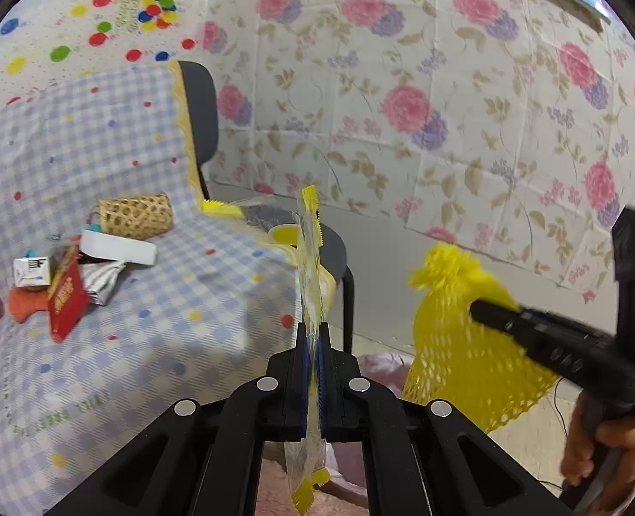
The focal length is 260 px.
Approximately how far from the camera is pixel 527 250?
475 millimetres

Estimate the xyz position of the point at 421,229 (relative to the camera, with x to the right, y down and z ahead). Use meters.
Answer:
(0.246, -0.069, 0.589)

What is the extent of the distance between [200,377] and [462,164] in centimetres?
58.3

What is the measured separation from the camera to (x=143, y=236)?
1.264 ft

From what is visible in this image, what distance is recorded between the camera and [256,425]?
6.0 centimetres

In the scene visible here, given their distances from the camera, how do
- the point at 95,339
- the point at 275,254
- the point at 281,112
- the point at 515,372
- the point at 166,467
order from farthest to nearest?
the point at 281,112
the point at 275,254
the point at 95,339
the point at 515,372
the point at 166,467

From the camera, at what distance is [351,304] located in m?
0.438

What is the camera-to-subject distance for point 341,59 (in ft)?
1.564

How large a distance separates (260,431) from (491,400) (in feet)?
0.667

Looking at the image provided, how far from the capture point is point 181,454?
4.5cm

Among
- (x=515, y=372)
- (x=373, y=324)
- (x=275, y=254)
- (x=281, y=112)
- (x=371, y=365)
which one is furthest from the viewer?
(x=373, y=324)

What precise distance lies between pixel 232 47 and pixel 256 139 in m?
0.312

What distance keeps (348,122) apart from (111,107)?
1.666 ft

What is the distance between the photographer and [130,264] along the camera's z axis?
32.3 cm

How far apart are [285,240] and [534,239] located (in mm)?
551

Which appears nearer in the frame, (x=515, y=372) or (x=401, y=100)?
(x=515, y=372)

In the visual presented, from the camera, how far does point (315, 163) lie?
0.638 m

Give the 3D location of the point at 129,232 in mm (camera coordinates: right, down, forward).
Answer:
(-306, -45, 349)

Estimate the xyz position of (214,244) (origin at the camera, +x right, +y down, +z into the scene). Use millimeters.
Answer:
(-157, -21, 381)

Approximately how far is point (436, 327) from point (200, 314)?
0.229 m

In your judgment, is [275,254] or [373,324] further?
[373,324]

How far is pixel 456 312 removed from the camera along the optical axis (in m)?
0.184
